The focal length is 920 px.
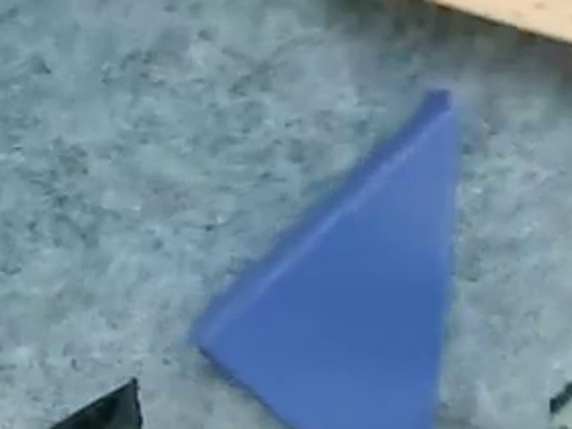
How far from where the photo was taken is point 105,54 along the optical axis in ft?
0.394

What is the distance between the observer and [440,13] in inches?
4.84

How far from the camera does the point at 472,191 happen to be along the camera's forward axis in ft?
0.429

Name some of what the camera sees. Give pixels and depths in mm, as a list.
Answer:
- loose blue triangle (354, 319): 128 mm

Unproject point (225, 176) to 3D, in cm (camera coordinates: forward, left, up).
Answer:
(12.7, 0.8, 0.5)

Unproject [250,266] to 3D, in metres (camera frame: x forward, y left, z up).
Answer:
(0.132, 0.005, -0.007)

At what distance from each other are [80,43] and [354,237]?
44mm

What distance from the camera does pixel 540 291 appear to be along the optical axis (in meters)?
0.136

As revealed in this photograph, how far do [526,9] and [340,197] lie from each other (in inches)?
1.26

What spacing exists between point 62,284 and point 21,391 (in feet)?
0.063

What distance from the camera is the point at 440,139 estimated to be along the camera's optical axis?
123 mm

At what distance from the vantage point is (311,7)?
0.396ft

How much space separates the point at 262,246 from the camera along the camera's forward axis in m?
0.131

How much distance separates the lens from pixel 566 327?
0.139m
